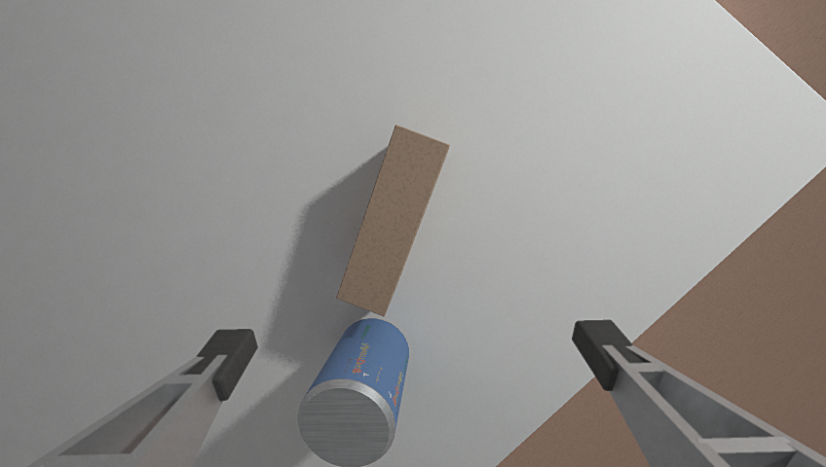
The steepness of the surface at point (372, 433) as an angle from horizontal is 0 degrees.
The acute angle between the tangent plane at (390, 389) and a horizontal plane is 90 degrees.
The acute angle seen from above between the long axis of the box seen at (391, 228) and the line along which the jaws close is 68 degrees.
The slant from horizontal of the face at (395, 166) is 0 degrees.
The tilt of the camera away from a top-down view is 12 degrees.
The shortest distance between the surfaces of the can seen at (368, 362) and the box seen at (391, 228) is 3.2cm.
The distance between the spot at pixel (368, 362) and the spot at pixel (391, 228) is 10.8cm.
